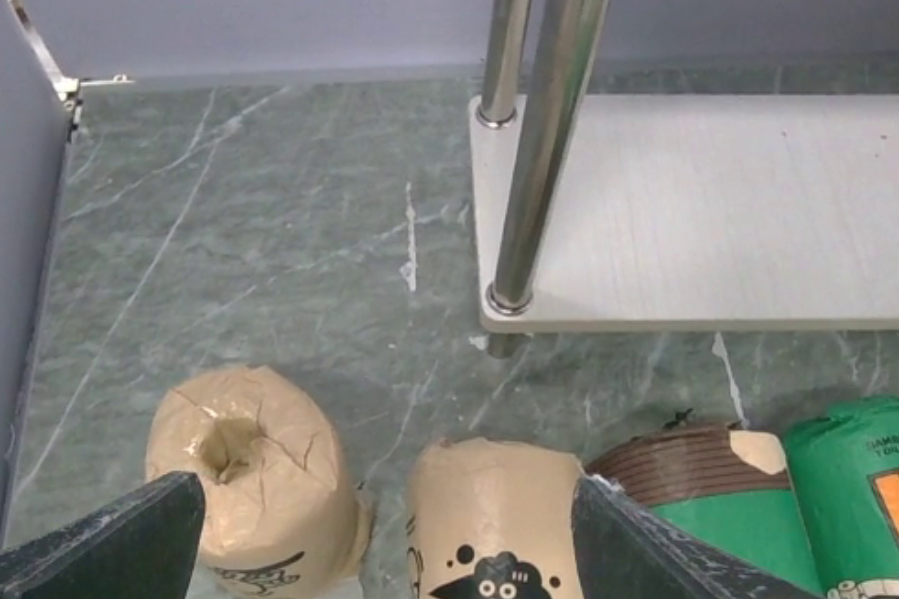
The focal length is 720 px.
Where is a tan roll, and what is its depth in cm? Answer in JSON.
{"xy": [288, 519], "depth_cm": 35.6}
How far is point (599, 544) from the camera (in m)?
0.134
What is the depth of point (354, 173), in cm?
59.1
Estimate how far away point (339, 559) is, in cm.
43.6
